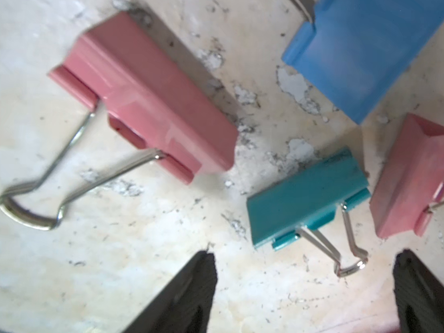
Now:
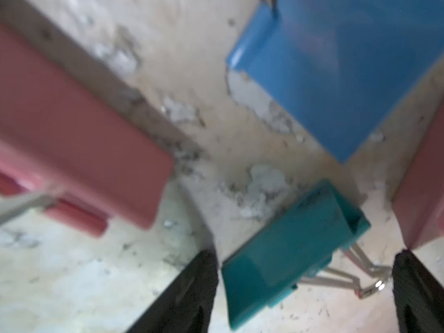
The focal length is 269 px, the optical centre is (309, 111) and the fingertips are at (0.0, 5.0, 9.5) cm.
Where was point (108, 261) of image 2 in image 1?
[183, 213]
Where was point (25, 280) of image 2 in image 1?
[126, 223]
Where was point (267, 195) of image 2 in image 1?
[300, 164]
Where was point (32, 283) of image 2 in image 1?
[130, 226]
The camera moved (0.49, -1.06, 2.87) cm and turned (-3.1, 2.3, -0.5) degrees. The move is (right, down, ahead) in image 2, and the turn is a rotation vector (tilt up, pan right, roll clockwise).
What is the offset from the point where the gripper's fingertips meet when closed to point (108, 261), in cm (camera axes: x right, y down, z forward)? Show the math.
Match in image 1: (183, 213)
Lens distortion: small
With the camera's turn undone = (183, 213) rotated by (3.1, -2.3, 0.5) degrees = (171, 197)
Shift in y = 197 - 261 = -64 px
Pixels from centre = 197 - 111 = 86 px
Depth = (focal length · move down - pixels from centre · move ahead) / shift = (269 · (-1.06) - 86 · 2.87) / (-64) = (-285.14 - 246.82) / (-64) = -531.96 / (-64) = 8.3 cm
Right of the camera ≈ -6.2 cm
Down from the camera ≈ 4.4 cm
Offset = (right, down, depth) - fingertips = (-6.2, 4.4, 8.3) - (0.0, 5.0, 9.5) = (-6.2, -0.6, -1.2) cm
Would closing now pinch that exact spot? no
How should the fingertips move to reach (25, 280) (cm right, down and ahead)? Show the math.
Match in image 1: (126, 223)
Lens distortion: small
With the camera's turn undone = (126, 223) rotated by (3.1, -2.3, 0.5) degrees = (113, 208)
Shift in x = 113 - 25 = 88 px
Pixels from centre = 113 - 309 = -196 px
Depth = (focal length · move right - pixels from centre · move ahead) / shift = (269 · 0.49 - (-196) · 2.87) / 88 = (131.81 - (-562.52)) / 88 = 694.33 / 88 = 7.9 cm
Right of the camera ≈ -8.4 cm
Down from the camera ≈ 4.7 cm
Offset = (right, down, depth) - fingertips = (-8.4, 4.7, 7.9) - (0.0, 5.0, 9.5) = (-8.4, -0.3, -1.6) cm
Would closing now pinch that exact spot? no
